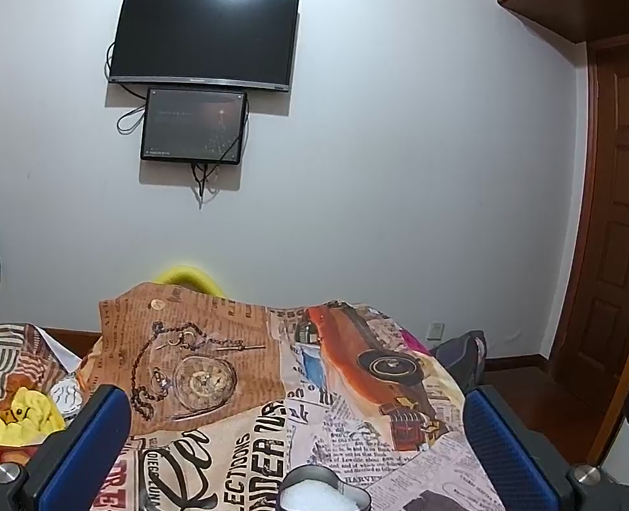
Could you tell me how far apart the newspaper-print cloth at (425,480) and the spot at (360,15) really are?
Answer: 174.7 cm
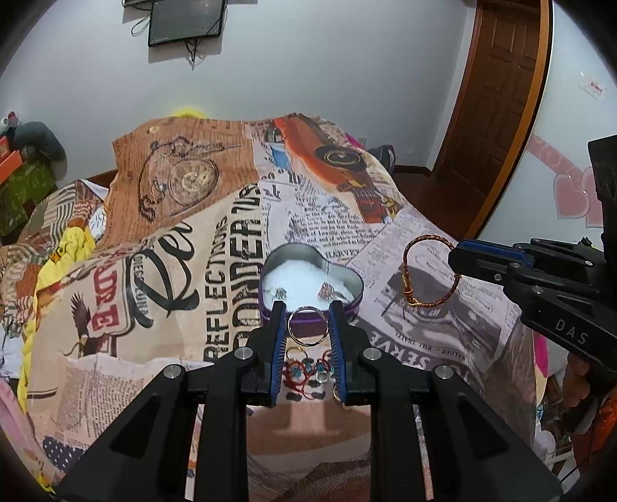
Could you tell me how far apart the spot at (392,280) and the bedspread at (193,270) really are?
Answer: 24.0 cm
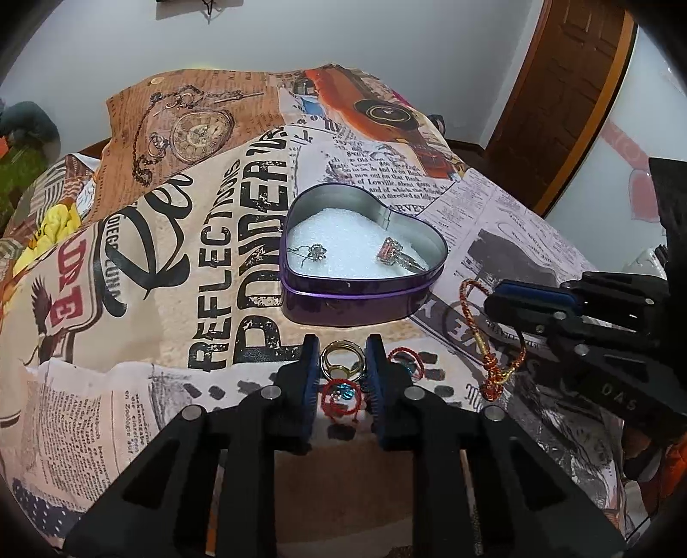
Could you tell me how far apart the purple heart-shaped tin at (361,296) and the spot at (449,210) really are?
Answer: 16.3 cm
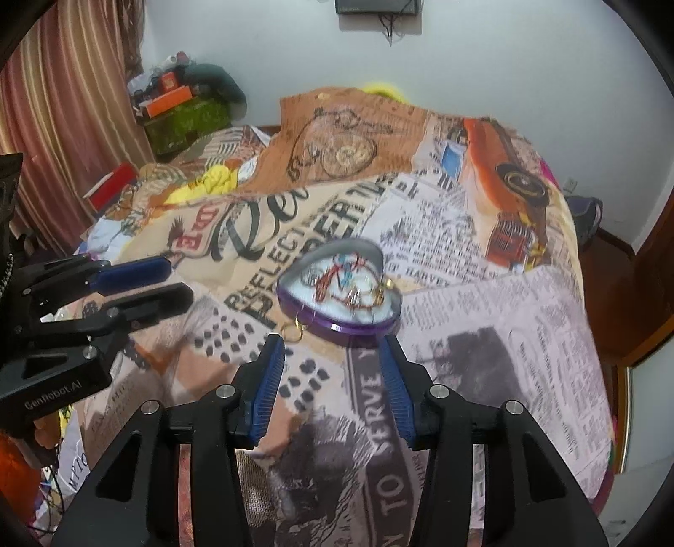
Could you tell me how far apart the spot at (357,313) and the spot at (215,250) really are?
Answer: 21.2 cm
